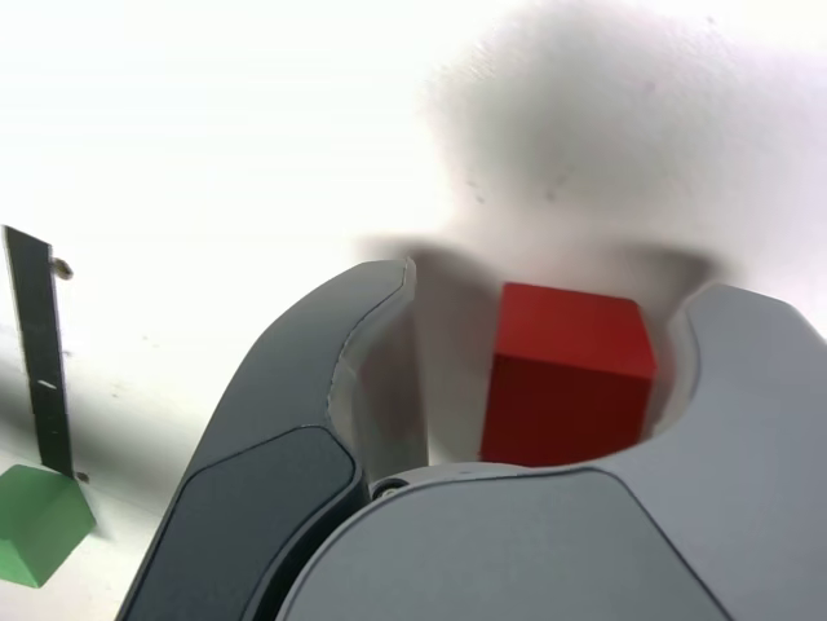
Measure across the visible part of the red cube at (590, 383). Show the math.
Physical size ~ 3.7 cm
Endpoints: (492, 370), (650, 392)
Apparent size = sqrt((650 - 492)**2 + (392 - 370)**2) = 160 px
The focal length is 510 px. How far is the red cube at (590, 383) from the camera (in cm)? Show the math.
Distance from the camera = focal length * physical size / apparent size = 510 * 3.7 / 160 = 11.8 cm
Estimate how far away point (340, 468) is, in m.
0.069
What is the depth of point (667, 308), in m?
0.151
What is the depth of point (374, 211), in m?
0.156
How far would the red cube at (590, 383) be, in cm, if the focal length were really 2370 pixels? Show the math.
Distance from the camera = focal length * physical size / apparent size = 2370 * 3.7 / 160 = 54.8 cm
